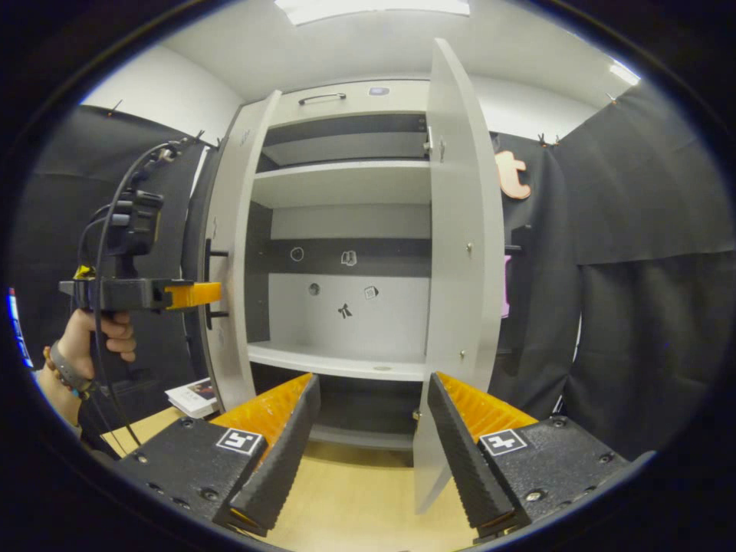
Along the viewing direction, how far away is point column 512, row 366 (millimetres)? 559 mm.
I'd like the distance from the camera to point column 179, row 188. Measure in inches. 23 in.
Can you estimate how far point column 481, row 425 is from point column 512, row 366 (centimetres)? 63 cm.
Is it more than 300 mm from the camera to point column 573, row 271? Yes.
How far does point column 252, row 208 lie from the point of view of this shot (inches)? 17 in.
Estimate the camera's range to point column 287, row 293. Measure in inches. 19 in.
